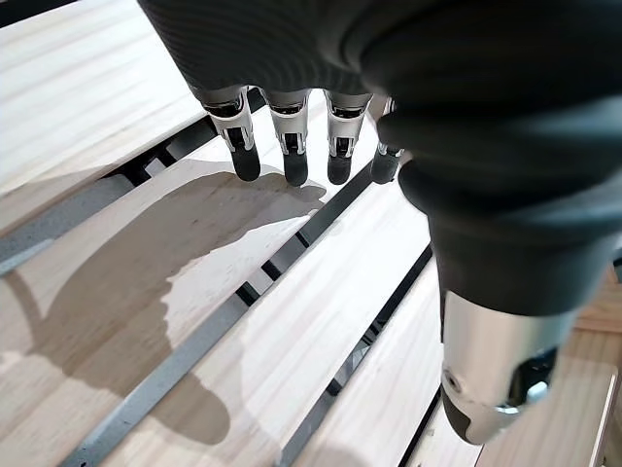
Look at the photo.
Q1. What depth would a depth sensor at the camera report for the surface at (381, 230)?
(A) 33 cm
(B) 22 cm
A1. B

Q2. Could you estimate how far the surface at (266, 405) is from the camera?
(A) 34 cm
(B) 18 cm
A2. B

Q3. I want to know how far the surface at (361, 78) is from the camera.
(A) 7 cm
(B) 4 cm
(C) 1 cm
(D) 2 cm
A3. A

Q4. How far is the surface at (320, 75) from me, looking through this camera?
(A) 4 cm
(B) 24 cm
(C) 8 cm
(D) 14 cm
A4. C

Q5. Which is closer to where the photo was taken from, the surface at (602, 43) or the surface at (210, 41)?
(A) the surface at (210, 41)
(B) the surface at (602, 43)
A5. B

Q6. What's the depth to the surface at (19, 38)?
(A) 14 cm
(B) 27 cm
A6. A

Q7. Determine the distance from the surface at (381, 230) to the surface at (320, 75).
(A) 28 cm
(B) 15 cm
A7. B

